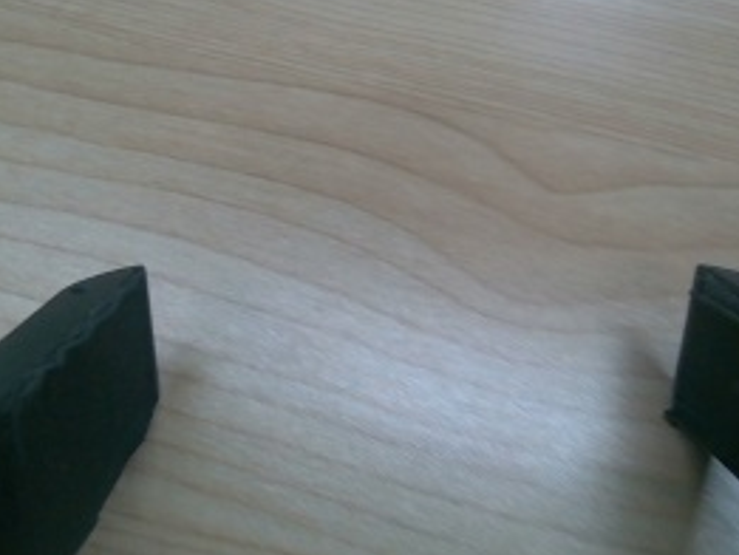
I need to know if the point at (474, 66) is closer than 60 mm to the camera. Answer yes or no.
no

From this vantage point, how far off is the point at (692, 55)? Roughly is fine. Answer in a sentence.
The point at (692, 55) has a depth from the camera of 136 mm.

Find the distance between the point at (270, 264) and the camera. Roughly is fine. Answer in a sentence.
The point at (270, 264) appears at a camera distance of 112 mm.

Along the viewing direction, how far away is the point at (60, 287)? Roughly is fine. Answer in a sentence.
The depth of the point at (60, 287) is 109 mm.

